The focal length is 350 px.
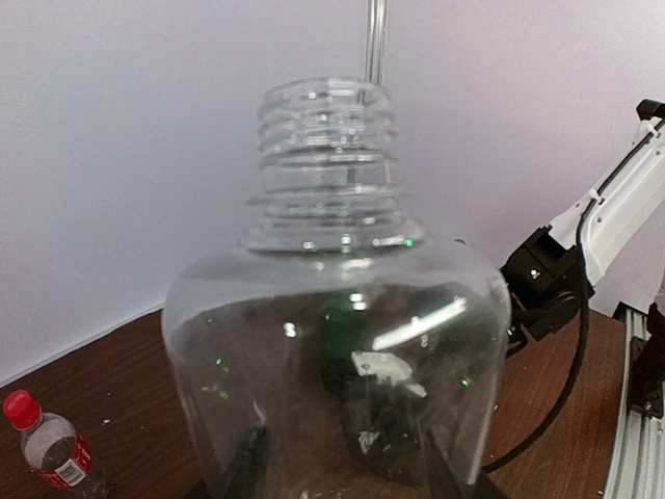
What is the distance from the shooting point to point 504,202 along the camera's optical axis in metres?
0.71

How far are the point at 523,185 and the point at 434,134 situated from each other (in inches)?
9.45

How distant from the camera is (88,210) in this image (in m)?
0.43

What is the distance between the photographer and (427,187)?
0.84m

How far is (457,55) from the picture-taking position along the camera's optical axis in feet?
2.15

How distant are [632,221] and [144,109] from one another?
0.64 metres

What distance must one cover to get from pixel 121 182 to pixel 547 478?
2.316 feet

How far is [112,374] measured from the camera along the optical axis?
41.3 cm

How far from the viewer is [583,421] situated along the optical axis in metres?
0.36

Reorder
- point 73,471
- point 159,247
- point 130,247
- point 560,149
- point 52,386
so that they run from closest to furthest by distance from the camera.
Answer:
1. point 73,471
2. point 52,386
3. point 130,247
4. point 159,247
5. point 560,149

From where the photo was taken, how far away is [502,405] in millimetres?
403

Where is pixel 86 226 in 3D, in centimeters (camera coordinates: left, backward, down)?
(38.9, -43.4, -5.2)

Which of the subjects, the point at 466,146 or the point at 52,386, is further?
the point at 466,146

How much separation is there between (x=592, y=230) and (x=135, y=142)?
1.960ft

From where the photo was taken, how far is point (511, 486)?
30.0cm

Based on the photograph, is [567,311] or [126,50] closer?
[567,311]

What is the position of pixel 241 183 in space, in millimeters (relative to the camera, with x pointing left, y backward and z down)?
(191, -639, -146)

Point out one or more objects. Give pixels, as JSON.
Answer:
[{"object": "red-capped bottle", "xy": [52, 448]}]
